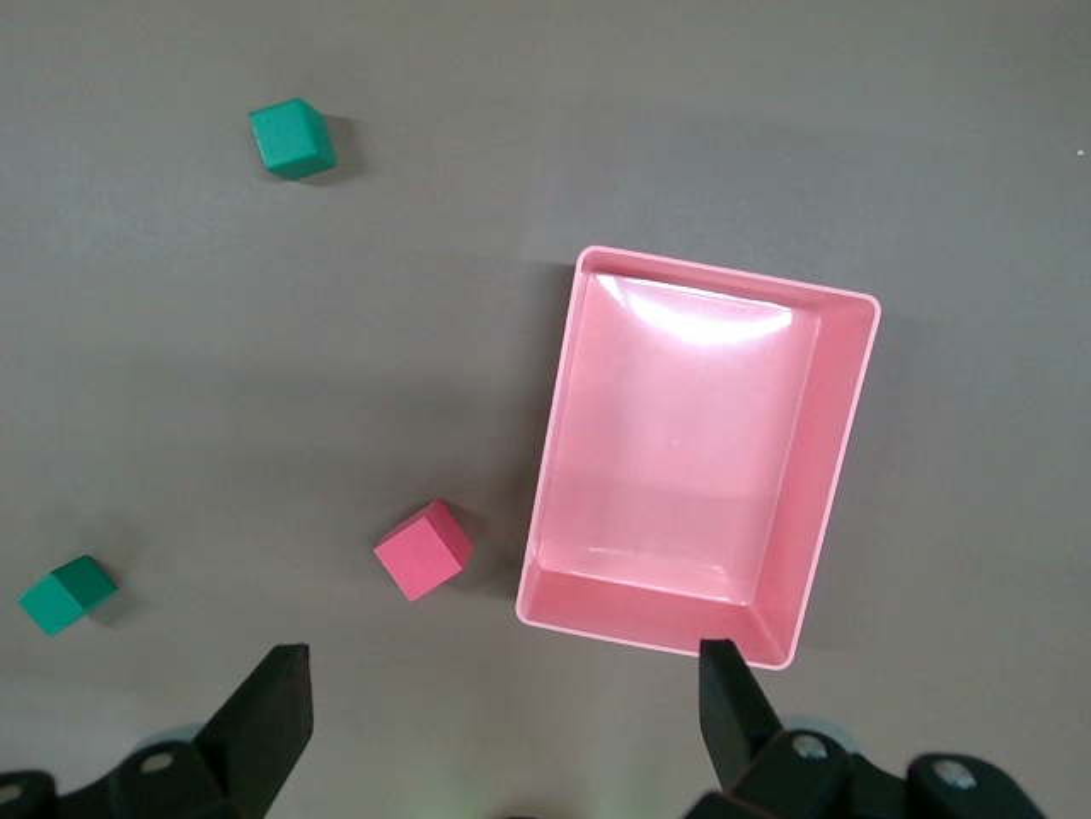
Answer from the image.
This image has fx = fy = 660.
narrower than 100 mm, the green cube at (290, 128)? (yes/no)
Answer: yes
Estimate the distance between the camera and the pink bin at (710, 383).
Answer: Close to 618 mm.
